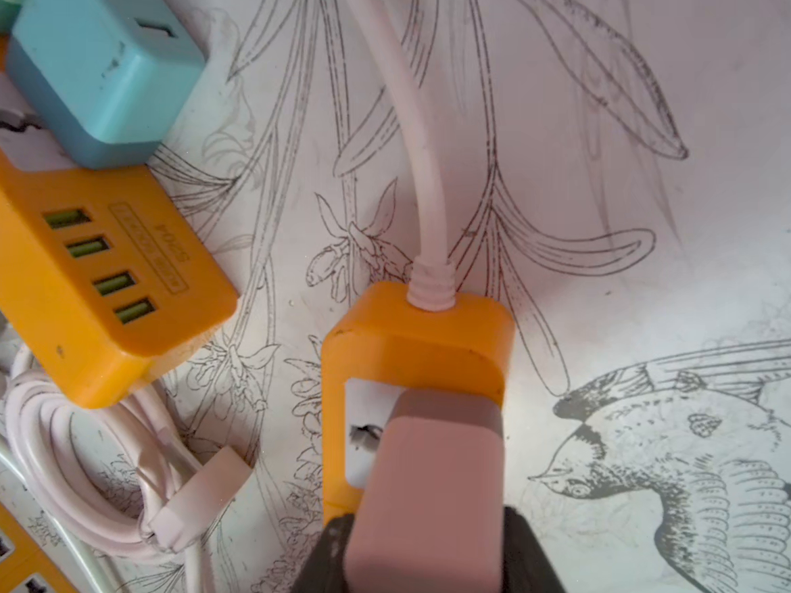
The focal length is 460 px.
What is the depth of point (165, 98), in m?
0.139
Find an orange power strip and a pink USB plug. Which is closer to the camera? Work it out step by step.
Orange power strip: at (76, 243), depth ≈ 13.2 cm
Pink USB plug: at (423, 556), depth ≈ 7.3 cm
Compare the depths: 7.3 < 13.2
Closer: pink USB plug
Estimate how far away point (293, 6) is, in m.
0.132
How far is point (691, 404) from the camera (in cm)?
12.8
